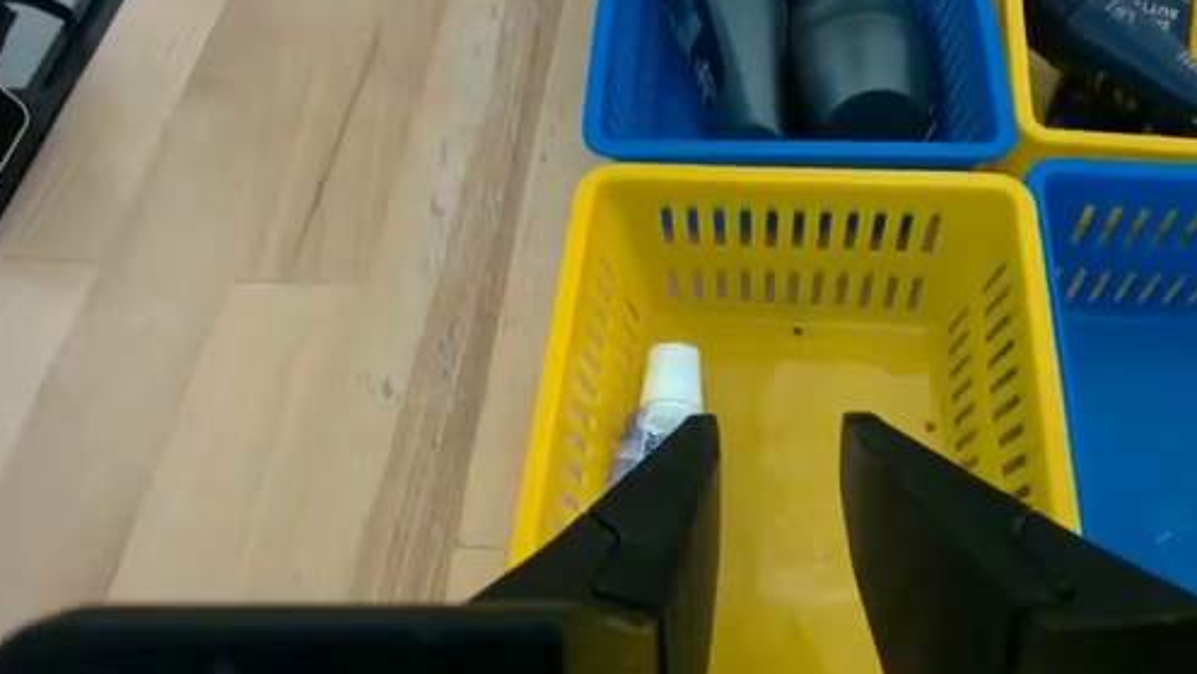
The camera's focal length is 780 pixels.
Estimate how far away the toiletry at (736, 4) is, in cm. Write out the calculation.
Actual size ≈ 3.9 cm
Edge pixels: (665, 9), (783, 1)
Size in pixels = √((783 − 665)² + (9 − 1)²) = 118 px
Depth = focal length × actual size ÷ size in pixels = 780 × 3.9 ÷ 118 = 25.8 cm
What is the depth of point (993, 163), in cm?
20.0
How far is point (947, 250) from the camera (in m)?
0.208
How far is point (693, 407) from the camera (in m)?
0.206
